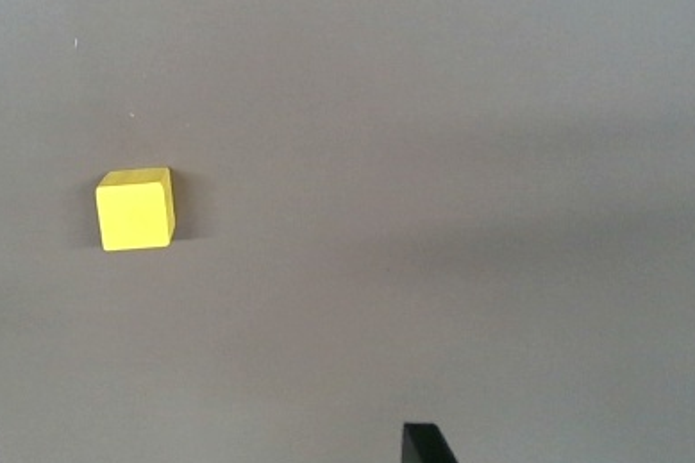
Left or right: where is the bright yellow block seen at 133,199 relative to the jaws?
left
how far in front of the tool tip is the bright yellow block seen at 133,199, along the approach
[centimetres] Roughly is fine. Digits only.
34
